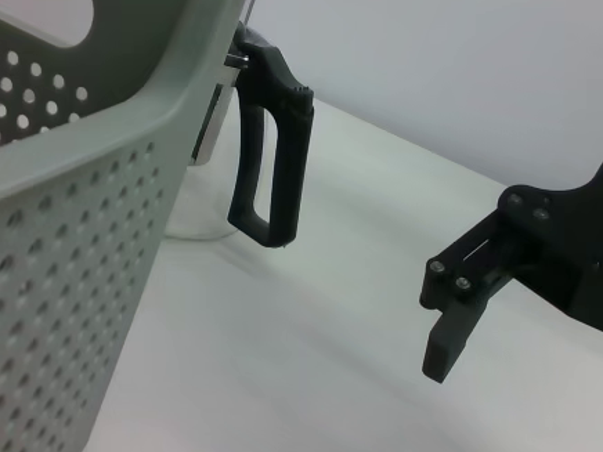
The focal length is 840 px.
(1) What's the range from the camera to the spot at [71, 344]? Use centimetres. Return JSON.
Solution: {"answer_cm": 22.2}
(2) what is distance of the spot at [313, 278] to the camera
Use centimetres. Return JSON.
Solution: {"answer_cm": 50.7}
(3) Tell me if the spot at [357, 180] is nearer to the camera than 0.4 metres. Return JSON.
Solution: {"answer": false}
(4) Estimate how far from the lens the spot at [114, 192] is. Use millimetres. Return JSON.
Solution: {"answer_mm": 201}
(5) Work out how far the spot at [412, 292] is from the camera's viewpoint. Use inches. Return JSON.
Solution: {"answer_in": 21.2}
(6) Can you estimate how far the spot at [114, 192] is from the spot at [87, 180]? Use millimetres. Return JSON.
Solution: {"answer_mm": 20}
